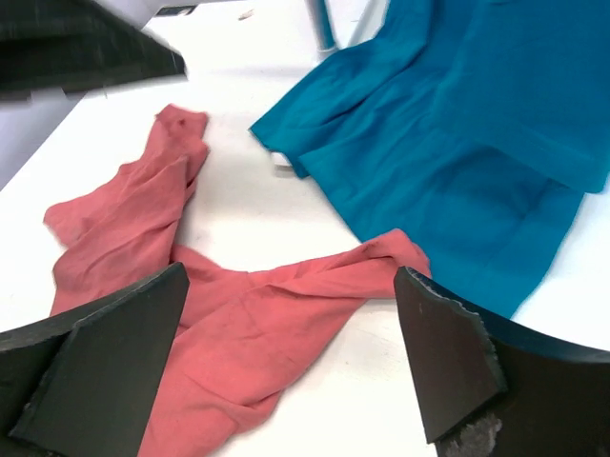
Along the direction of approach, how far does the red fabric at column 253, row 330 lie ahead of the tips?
6.4 cm.

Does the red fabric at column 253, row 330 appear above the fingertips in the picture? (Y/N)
N.

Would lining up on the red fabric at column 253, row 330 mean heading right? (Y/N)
N.

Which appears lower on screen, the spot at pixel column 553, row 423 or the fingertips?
The spot at pixel column 553, row 423.

